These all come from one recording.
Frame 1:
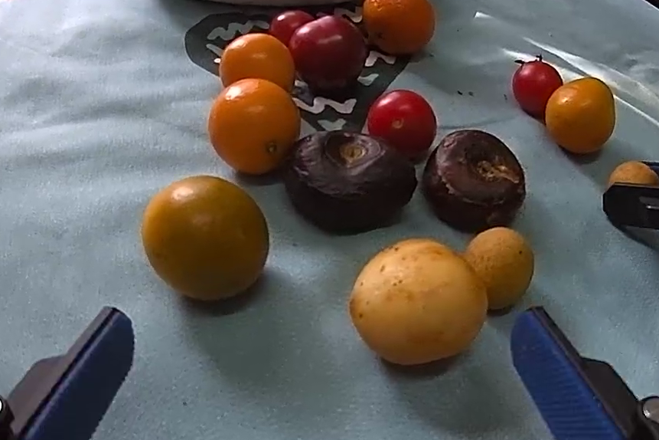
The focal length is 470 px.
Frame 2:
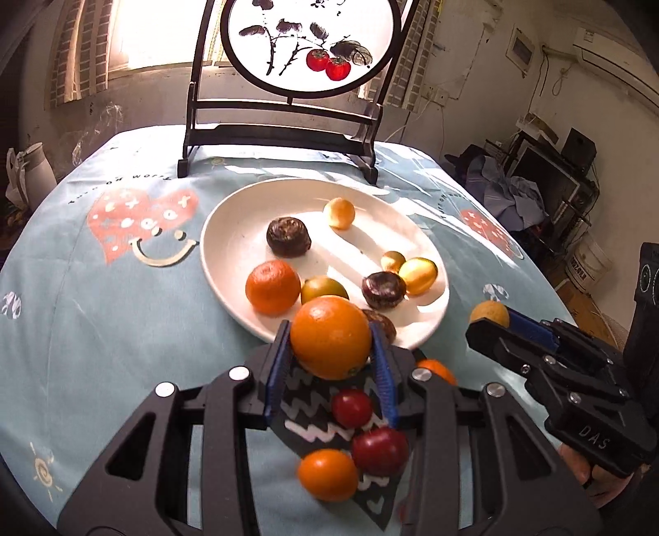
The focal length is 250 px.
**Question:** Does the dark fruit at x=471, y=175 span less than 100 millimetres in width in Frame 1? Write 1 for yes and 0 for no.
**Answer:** 1

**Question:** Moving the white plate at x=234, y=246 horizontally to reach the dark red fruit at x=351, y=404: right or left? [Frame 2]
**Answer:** right

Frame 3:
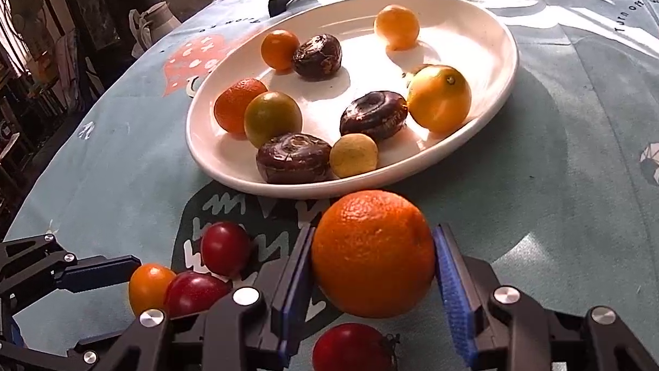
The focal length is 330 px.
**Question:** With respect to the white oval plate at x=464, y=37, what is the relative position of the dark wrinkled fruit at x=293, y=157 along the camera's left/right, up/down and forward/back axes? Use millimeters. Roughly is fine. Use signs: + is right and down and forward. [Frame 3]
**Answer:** [-119, 100, -100]

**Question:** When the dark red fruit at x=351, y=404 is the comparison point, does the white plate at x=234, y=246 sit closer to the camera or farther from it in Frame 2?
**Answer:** farther

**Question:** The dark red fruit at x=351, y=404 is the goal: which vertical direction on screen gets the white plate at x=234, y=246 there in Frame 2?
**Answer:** down

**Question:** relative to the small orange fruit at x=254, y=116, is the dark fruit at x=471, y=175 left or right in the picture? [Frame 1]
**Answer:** right

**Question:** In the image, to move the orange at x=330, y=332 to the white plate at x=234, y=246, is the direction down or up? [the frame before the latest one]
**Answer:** up

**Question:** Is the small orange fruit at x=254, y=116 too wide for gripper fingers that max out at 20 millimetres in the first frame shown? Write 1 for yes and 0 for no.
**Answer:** 1

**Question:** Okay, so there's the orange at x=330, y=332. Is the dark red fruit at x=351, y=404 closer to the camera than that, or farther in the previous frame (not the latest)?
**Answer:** farther

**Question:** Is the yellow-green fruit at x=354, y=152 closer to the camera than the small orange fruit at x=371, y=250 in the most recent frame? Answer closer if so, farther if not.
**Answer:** farther

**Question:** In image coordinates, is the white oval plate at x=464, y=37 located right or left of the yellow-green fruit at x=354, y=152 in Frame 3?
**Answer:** right

